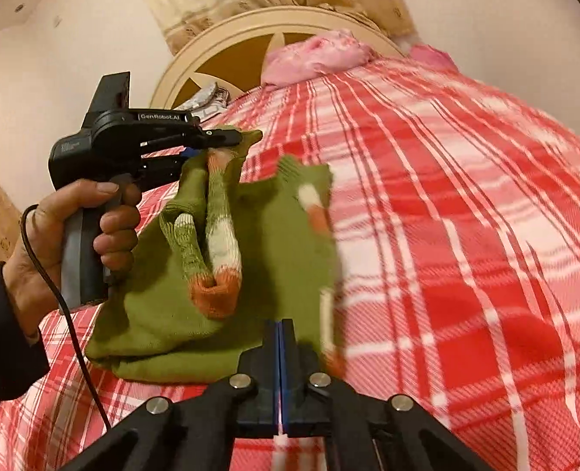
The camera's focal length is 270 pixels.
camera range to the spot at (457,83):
47.8 centimetres
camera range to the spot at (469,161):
24.1 centimetres
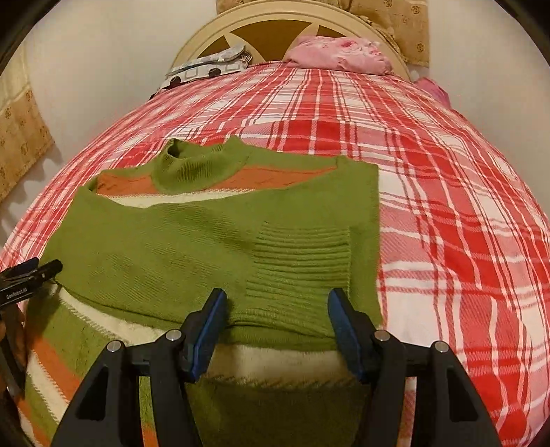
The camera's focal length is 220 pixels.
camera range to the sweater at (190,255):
14.4 centimetres
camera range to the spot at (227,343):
10.7 centimetres
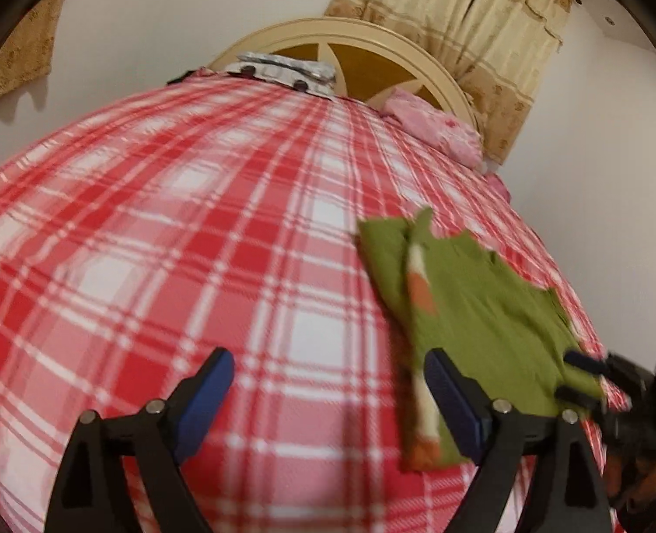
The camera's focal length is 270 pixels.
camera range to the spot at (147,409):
6.3 centimetres
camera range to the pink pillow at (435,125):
112.9 centimetres
